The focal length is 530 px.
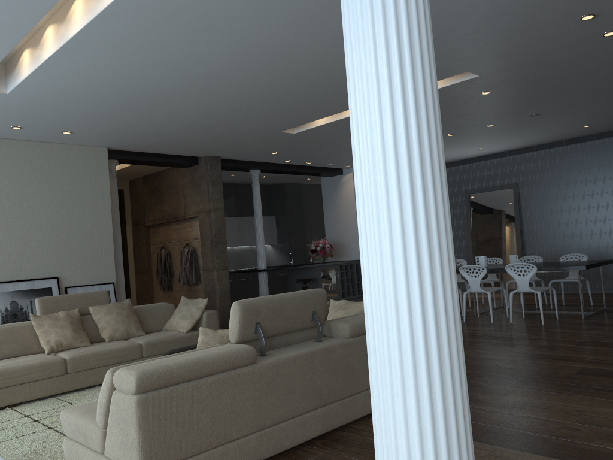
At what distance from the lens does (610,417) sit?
11.1ft

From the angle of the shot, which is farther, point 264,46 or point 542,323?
point 542,323

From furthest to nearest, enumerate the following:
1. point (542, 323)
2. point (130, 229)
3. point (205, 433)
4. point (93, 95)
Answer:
1. point (130, 229)
2. point (542, 323)
3. point (93, 95)
4. point (205, 433)

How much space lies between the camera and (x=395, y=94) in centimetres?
93

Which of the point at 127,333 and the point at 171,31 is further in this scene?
the point at 127,333

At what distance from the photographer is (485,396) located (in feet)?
13.3

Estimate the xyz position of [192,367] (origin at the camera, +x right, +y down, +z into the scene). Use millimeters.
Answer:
(-589, 710, 2744)

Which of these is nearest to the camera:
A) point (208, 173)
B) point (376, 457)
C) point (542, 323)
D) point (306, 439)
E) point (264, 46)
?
point (376, 457)

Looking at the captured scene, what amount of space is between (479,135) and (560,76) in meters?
3.10

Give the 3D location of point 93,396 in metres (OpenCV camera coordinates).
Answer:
(-1.99, 1.55, 4.94)

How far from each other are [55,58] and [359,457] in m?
3.93

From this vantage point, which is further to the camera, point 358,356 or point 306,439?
point 358,356

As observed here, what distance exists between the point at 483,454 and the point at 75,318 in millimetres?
4487

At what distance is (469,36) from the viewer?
471cm

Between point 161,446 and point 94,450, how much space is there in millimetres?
587

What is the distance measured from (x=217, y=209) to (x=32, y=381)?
4755mm

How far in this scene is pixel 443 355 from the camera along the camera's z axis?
0.91 metres

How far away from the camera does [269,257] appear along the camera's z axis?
45.8ft

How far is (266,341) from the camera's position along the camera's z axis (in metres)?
3.44

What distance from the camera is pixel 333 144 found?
358 inches

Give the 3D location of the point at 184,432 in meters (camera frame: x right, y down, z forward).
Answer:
(-0.62, 1.02, 2.68)

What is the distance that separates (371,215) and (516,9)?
13.2 ft

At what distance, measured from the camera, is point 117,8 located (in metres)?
3.69
